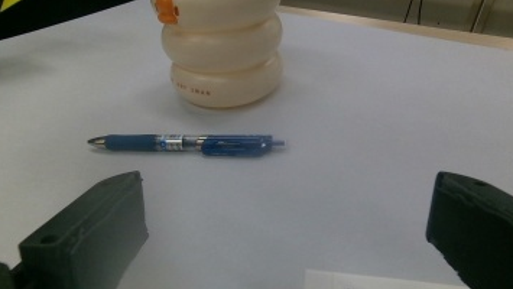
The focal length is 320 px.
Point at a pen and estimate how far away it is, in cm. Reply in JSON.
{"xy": [244, 145], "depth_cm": 21.8}
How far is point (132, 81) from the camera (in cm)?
32.6
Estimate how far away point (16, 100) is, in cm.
31.0
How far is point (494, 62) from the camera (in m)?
0.303
